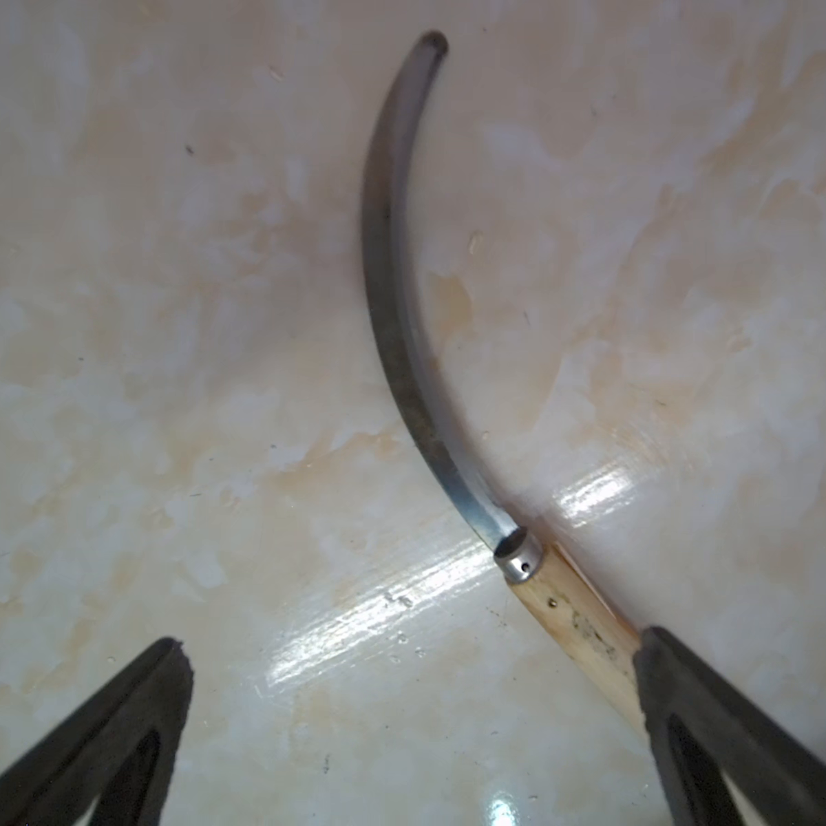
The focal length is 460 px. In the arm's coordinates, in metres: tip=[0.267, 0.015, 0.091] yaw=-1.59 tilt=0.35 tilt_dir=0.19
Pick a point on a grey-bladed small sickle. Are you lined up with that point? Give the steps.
Grey-bladed small sickle: at (389, 273)
Spot straight below the gripper: (432, 509)
Gap right in the picture ≈ -0.016 m
Gap up in the picture ≈ 0.083 m
Picture right, in the arm's axes = (cos(yaw), sin(yaw)) = (cos(-1.59), sin(-1.59)) = (-0.019, -1.000)
Picture up, in the arm's axes = (-sin(yaw), cos(yaw)) = (1.000, -0.019)
Move = gap right × picture right + gap up × picture up = -0.016 × (-0.019, -1.000) + 0.083 × (1.000, -0.019) = (0.083, 0.014) m
Goal = tip + move = (0.267, 0.015) + (0.083, 0.014) = (0.350, 0.029) m
Distance to move = √(0.083² + 0.014²) = 0.084 m
Lined up (within 0.02 m)? 0.084 ≥ 0.02, so no
